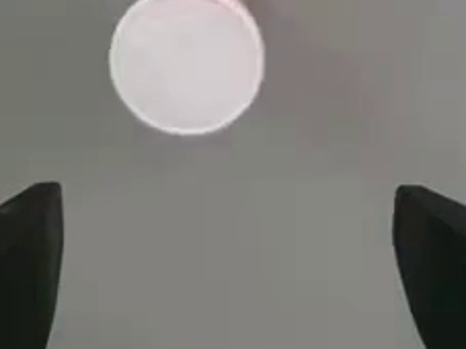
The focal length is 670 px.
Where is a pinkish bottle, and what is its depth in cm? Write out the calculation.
Pixel: (189, 58)
Opposite edges: (112, 85), (260, 28)
Apparent size = sqrt((260 - 112)^2 + (85 - 28)^2) = 159 px
Physical size: about 3.0 cm
Distance = focal length * physical size / apparent size = 670 * 3.0 / 159 = 12.6 cm
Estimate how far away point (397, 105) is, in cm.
19.3
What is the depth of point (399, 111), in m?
0.194
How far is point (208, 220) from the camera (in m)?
0.205
